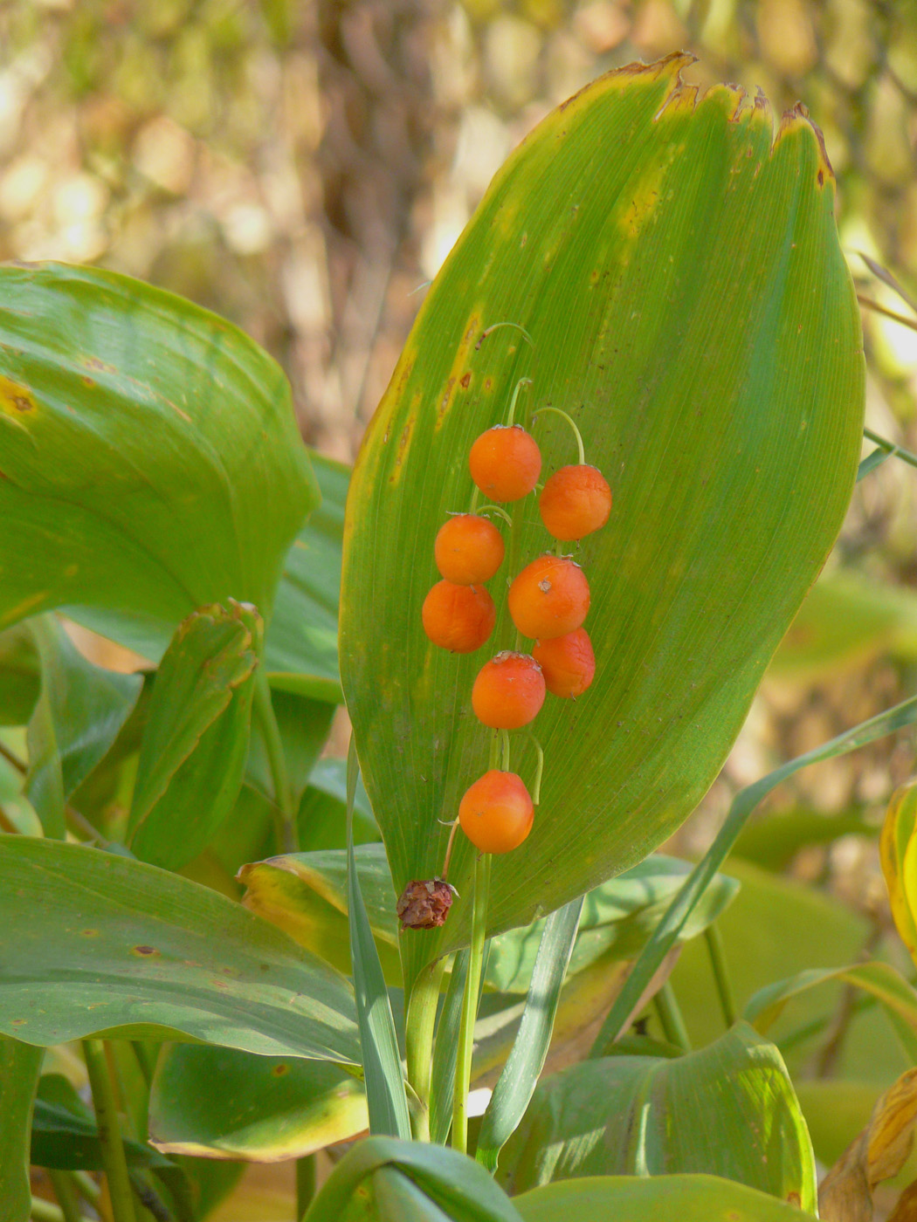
[request] Give an estimate of the distance between the green leaf at [672, 429] and the narrow grass blade at [373, 998]. Give it in meters.
[reply] Approximately 0.077 meters.
[request] I'd like the real length of the cluster of orange berries, please. Give it in meters.
[reply] About 0.052 meters, I think.
[request] the cluster of orange berries, width
Give it in meters.
[reply] I'd put it at 0.018 meters.
[request] how wide the green leaf at [672, 429] is, in meters?
[reply] It's about 0.057 meters across.
